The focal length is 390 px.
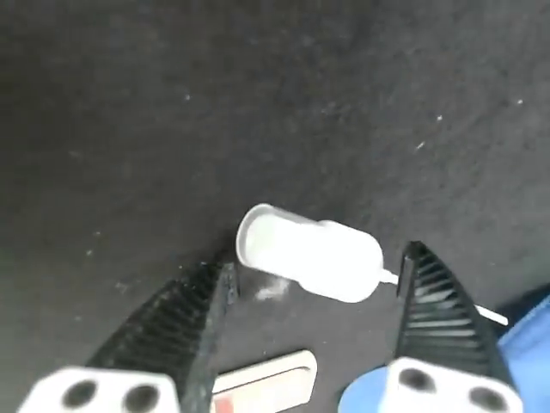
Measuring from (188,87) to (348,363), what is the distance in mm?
213

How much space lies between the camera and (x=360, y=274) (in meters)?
0.12

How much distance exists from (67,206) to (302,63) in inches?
2.39

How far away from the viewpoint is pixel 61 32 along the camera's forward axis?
62 millimetres

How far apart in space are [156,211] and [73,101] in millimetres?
35

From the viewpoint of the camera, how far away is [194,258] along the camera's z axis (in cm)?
12.0

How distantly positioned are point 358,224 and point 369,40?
0.229 ft

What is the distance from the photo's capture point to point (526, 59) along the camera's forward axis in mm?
102

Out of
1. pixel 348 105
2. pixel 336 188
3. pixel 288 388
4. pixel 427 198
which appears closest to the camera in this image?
pixel 348 105

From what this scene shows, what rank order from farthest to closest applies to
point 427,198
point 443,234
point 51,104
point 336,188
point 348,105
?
point 443,234
point 427,198
point 336,188
point 348,105
point 51,104

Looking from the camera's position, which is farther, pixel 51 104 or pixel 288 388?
pixel 288 388

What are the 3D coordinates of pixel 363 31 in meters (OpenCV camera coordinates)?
(0.019, -0.035, 0.080)

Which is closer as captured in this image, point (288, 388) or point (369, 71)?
point (369, 71)

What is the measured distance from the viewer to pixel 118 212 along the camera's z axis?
95 mm

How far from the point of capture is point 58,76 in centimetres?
6.7

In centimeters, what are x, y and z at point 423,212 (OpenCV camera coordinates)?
(5.8, 0.4, 14.7)

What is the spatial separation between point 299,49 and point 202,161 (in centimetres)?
3.3

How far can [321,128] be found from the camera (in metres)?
0.10

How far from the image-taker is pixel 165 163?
8.8 cm

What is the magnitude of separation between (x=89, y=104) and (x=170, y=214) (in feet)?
0.12

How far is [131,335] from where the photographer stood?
0.09m

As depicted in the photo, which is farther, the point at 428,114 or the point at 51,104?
the point at 428,114

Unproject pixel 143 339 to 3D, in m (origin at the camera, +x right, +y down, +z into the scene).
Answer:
(-0.029, 0.031, 0.089)
